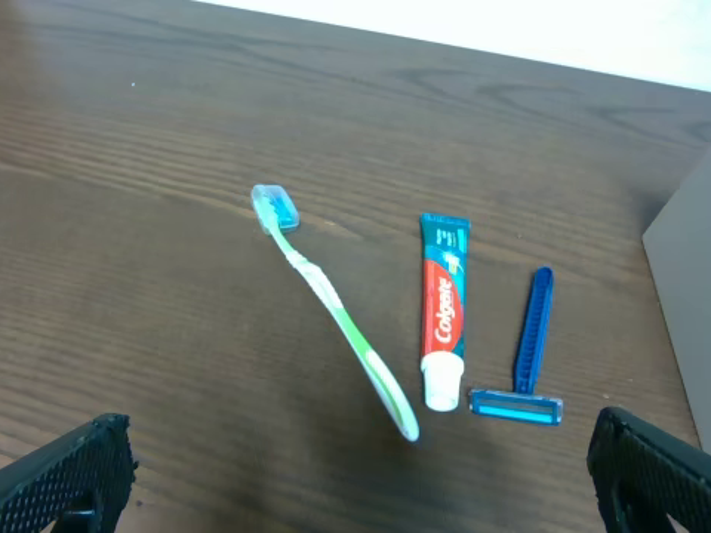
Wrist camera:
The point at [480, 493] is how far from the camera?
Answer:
about 21.8 cm
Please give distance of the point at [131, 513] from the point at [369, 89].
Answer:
about 39.5 cm
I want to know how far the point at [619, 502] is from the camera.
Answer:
about 8.6 cm
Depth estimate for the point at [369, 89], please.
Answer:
about 46.3 cm
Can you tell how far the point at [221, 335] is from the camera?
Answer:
about 26.0 cm
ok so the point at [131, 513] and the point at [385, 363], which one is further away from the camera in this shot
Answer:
the point at [385, 363]
